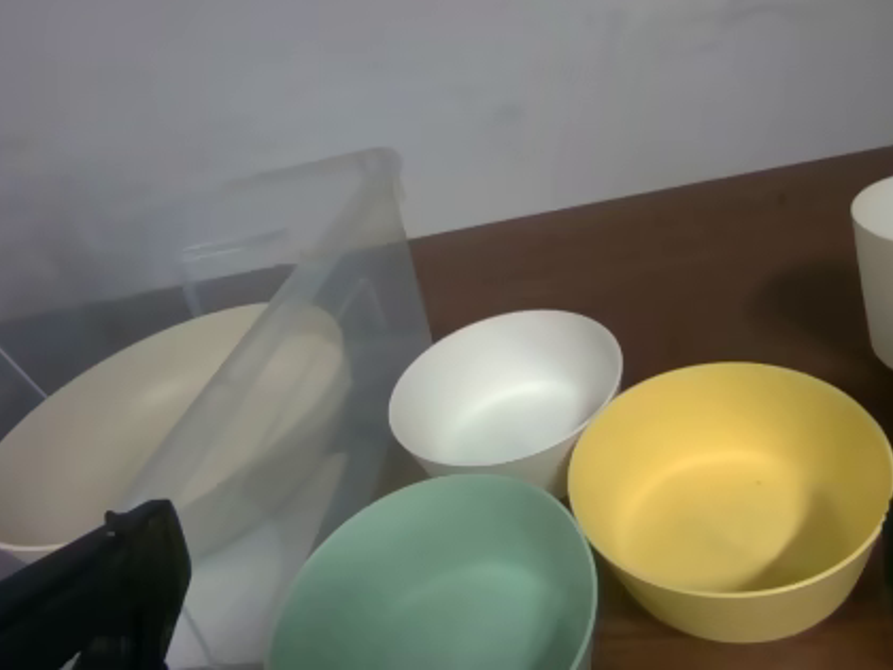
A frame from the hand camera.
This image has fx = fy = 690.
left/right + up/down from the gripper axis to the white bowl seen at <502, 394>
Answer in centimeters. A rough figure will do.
1 centimeter to the left; 15 centimeters down
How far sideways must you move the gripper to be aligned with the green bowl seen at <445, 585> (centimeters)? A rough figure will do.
3 centimeters to the left
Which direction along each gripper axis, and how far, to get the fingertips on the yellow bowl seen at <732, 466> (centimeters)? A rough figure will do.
10 centimeters to the right; 14 centimeters down; 18 centimeters forward
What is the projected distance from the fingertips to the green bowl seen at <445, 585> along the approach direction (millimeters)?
144 millimeters
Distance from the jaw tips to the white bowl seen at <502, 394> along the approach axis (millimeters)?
268 millimeters
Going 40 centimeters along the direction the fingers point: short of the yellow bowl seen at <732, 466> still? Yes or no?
No
